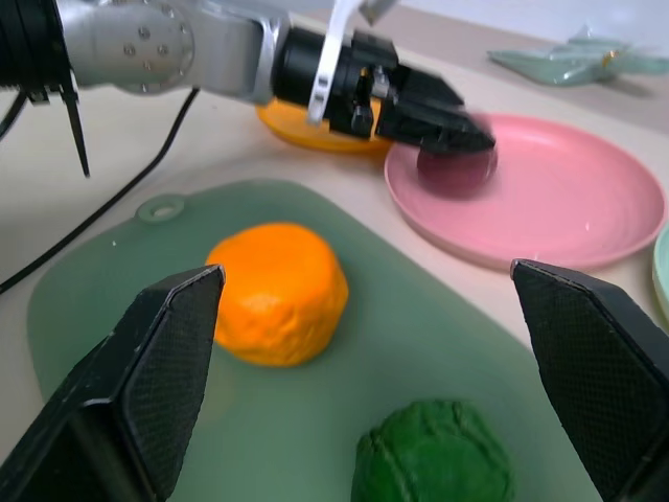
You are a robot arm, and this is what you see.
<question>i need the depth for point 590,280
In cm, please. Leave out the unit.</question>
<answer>8</answer>
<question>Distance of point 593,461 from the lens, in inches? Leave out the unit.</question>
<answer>3</answer>
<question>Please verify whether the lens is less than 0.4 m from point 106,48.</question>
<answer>yes</answer>
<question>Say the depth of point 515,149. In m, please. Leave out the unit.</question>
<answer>0.35</answer>
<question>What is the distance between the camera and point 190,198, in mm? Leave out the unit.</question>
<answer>323</answer>
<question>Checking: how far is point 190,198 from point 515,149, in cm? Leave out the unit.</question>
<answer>27</answer>
